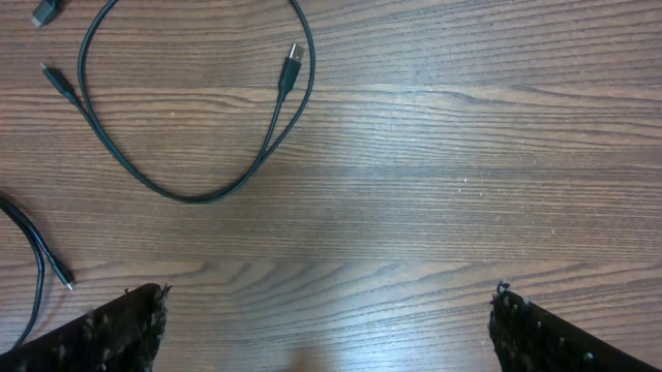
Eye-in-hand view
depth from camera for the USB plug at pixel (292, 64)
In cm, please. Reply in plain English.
Around 29.3 centimeters.

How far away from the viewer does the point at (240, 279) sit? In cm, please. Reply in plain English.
Roughly 32.2 centimeters.

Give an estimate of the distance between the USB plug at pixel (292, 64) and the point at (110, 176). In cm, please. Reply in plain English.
Somewhere around 19.8 centimeters.

